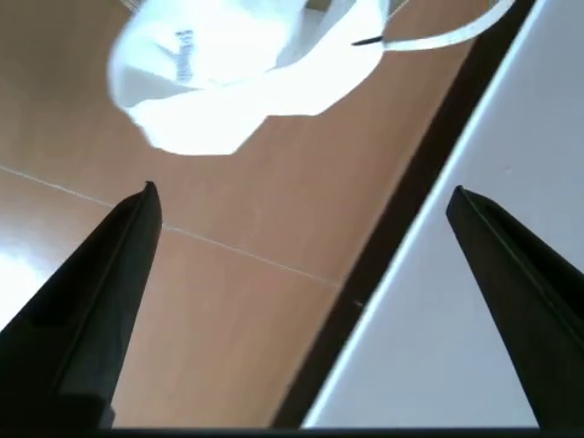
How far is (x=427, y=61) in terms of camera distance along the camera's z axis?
0.80m

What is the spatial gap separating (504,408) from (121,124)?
28.25 inches

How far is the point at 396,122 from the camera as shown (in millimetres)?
813

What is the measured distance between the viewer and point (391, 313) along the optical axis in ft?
2.69

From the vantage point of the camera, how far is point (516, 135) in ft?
2.40

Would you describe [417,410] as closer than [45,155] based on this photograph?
No

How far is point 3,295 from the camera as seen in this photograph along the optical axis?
58.9 cm

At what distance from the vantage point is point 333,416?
32.87 inches

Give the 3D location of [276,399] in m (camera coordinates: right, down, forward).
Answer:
(-0.037, 0.423, 0.921)

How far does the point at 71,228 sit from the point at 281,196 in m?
0.36

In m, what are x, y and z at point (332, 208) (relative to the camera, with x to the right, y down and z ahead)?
(0.082, -0.021, 0.816)

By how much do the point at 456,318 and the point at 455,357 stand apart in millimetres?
66

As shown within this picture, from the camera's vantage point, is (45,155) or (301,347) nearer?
(45,155)

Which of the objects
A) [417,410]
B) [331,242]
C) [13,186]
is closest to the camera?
[13,186]

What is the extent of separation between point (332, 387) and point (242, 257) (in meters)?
0.36

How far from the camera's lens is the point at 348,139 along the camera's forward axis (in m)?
0.78

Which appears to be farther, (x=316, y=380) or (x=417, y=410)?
(x=316, y=380)

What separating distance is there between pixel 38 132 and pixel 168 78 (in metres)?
0.36

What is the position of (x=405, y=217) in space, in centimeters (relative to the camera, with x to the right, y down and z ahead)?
(24.4, -0.4, 86.6)

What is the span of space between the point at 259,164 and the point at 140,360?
1.407ft

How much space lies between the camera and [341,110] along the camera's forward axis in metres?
0.75

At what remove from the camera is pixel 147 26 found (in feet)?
0.88

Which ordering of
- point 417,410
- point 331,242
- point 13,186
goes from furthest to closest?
1. point 331,242
2. point 417,410
3. point 13,186
